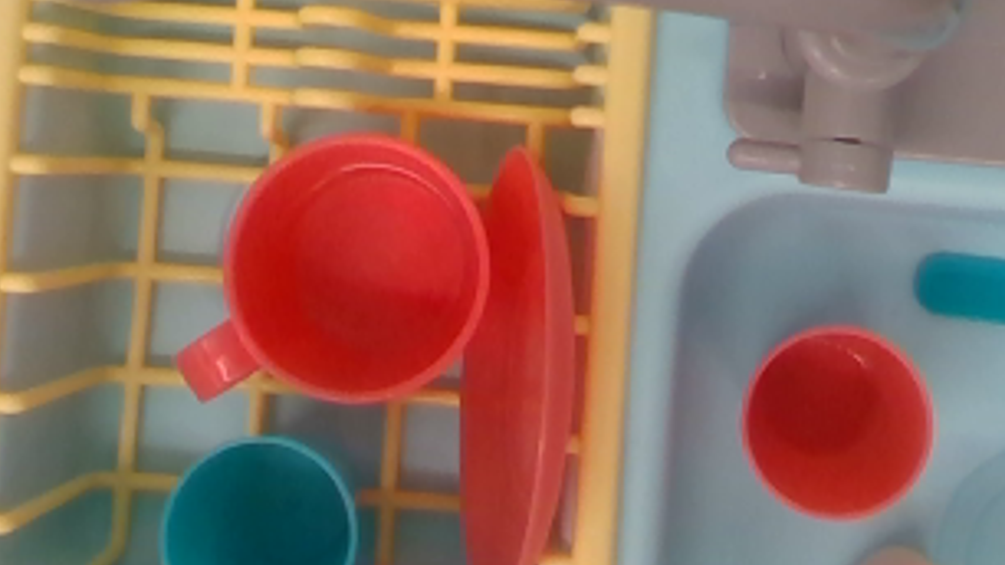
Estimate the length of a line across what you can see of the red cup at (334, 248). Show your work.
Actual size ≈ 5.7 cm
Edges: (331, 398), (337, 135)
Size in the image = √((337 - 331)² + (398 - 135)²) = 263 px
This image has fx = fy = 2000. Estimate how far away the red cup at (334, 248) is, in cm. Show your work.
Distance = focal length × actual size / size in the image = 2000 × 5.7 / 263 = 43.3 cm
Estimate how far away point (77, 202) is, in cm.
45.5
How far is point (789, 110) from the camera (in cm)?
40.6
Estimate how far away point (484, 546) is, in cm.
43.5
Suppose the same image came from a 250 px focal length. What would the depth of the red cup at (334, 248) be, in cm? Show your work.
Distance = focal length × actual size / size in the image = 250 × 5.7 / 263 = 5.4 cm
